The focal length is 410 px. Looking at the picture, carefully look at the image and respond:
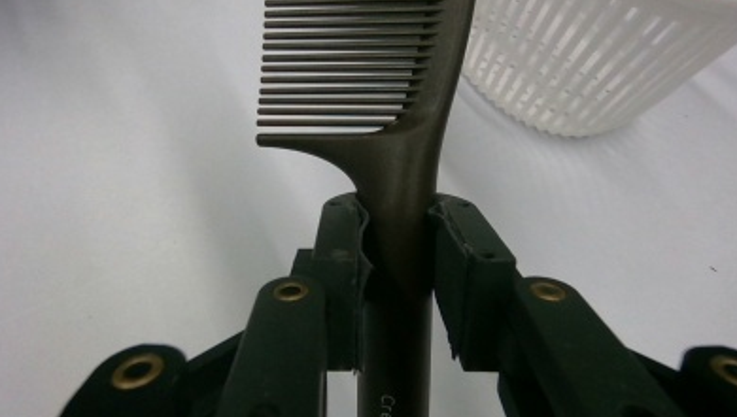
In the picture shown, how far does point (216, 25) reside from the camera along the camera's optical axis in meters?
0.231

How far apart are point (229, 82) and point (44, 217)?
0.106 m

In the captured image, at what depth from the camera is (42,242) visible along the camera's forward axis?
0.566 ft

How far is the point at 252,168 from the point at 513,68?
133mm

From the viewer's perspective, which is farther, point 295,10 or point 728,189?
point 728,189

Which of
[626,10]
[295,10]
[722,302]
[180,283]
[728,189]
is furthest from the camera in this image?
[728,189]

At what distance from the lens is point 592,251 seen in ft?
0.643

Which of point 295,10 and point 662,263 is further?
point 662,263

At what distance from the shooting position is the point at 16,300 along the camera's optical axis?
0.162 m

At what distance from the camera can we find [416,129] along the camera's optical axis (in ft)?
0.258

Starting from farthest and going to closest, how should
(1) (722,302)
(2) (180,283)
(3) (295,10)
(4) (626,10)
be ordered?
1. (1) (722,302)
2. (2) (180,283)
3. (4) (626,10)
4. (3) (295,10)

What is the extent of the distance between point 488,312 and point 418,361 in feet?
0.082

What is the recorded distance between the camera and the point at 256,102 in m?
0.209

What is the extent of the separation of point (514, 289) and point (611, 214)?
0.168m

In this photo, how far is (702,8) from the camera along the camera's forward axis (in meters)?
0.137

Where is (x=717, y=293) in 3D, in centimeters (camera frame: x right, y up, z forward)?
(16.3, -4.0, 19.4)

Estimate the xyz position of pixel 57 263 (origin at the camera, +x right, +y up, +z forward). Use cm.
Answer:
(-13.1, -2.3, 17.0)

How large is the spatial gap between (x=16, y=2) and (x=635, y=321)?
1.175ft

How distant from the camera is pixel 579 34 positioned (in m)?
0.160

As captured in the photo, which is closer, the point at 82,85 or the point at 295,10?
the point at 295,10

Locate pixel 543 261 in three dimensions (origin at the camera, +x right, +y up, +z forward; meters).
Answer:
(0.081, -0.025, 0.192)

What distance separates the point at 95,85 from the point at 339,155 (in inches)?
7.54

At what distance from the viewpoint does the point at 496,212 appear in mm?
200
